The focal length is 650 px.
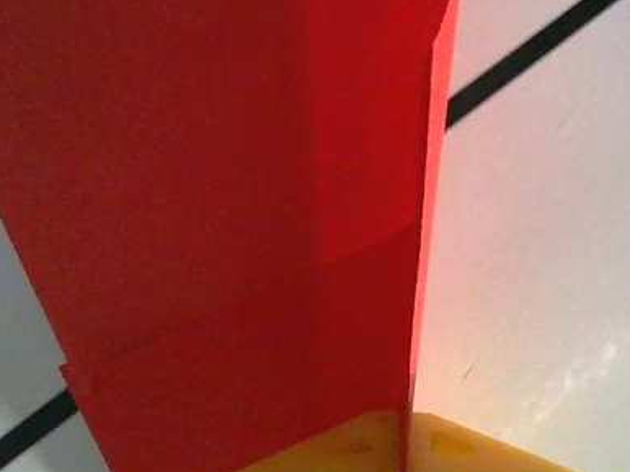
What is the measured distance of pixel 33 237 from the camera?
3.92 inches

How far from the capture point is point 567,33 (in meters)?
0.10

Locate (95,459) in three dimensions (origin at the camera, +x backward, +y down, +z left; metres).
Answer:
(-0.103, 0.034, 0.033)

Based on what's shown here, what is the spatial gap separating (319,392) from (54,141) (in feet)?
0.18

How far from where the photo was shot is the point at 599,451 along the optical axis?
0.10m

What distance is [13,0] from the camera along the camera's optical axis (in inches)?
3.74

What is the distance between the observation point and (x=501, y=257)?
102 millimetres

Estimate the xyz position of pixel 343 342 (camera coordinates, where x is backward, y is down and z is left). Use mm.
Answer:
(-103, 17, -5)

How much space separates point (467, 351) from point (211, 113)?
55 mm

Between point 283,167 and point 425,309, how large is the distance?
1.25 inches

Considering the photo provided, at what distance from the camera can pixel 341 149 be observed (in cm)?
10.0

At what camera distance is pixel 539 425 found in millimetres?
104

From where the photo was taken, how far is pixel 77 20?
0.10 metres

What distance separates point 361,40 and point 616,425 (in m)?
0.08

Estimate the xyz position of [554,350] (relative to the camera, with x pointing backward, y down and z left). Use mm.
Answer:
(-103, 19, -39)

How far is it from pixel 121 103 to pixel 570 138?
70 mm

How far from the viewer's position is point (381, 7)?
0.10 m
